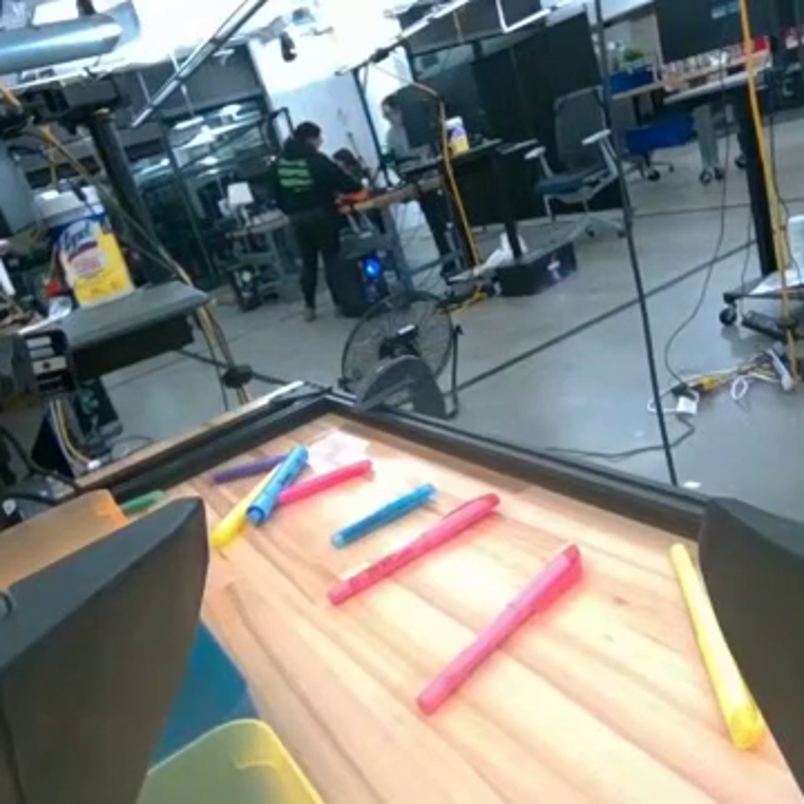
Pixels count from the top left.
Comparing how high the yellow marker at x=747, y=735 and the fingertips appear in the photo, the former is lower.
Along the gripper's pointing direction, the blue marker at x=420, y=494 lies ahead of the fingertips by 39.6 cm.
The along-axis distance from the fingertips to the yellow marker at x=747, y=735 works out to 12.1 cm.
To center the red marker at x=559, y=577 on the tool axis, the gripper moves 8.4 cm right and 17.6 cm down.
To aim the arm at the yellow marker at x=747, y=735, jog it 12.9 cm right and 16.3 cm down.
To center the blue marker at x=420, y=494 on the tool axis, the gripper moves 1.2 cm right and 19.9 cm down.
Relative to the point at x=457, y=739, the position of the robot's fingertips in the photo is higher.
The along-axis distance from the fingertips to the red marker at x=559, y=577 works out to 25.1 cm.
